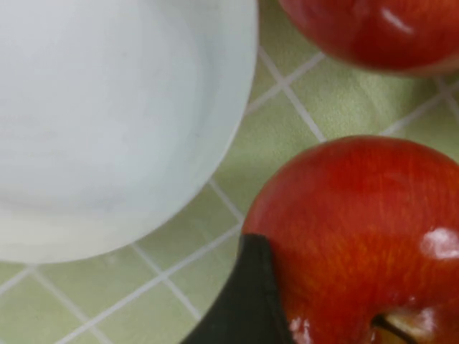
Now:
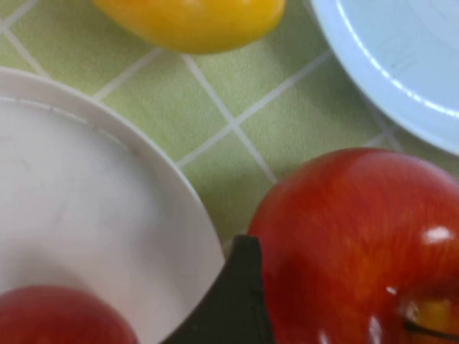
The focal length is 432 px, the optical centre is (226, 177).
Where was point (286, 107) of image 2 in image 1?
out of view
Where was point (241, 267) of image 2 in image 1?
on the gripper
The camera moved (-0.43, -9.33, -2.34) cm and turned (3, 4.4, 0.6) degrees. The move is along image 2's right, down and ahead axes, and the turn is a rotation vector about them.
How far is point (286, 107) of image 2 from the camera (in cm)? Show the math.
Same point in image 1: out of view, so can't triangulate
Depth ≈ 18.3 cm
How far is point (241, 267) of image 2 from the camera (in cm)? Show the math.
Same point in image 1: it moves with the camera, so can't triangulate
Depth ≈ 9.1 cm
